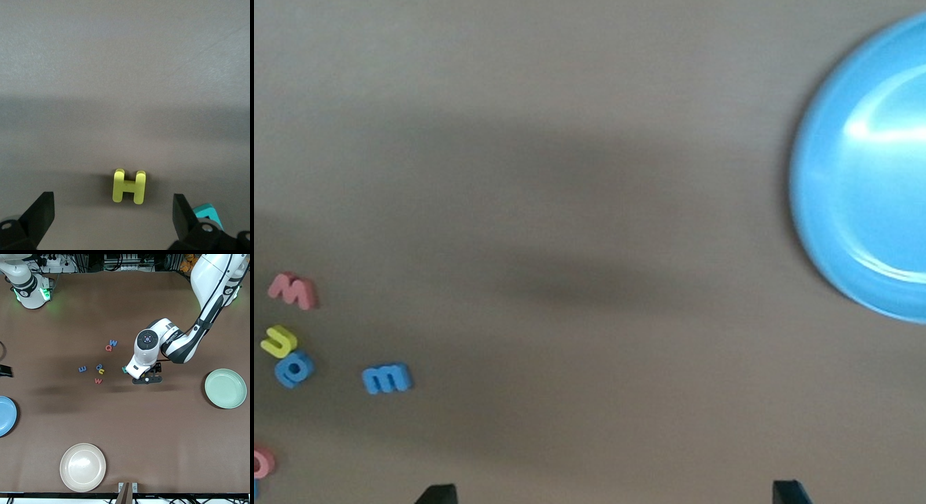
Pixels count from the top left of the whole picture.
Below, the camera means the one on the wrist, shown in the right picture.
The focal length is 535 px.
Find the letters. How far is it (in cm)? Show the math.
Location: (388, 379)
Endpoints: (362, 381), (411, 376)
Span in the image = sqrt((411 - 362)**2 + (381 - 376)**2) = 49 px
Real span ~ 4.3 cm
Distance from the camera = focal length * real span / span in the image = 535 * 4.3 / 49 = 46.9 cm
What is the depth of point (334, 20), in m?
0.370
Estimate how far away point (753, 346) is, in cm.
40.8
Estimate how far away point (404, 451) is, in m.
0.474
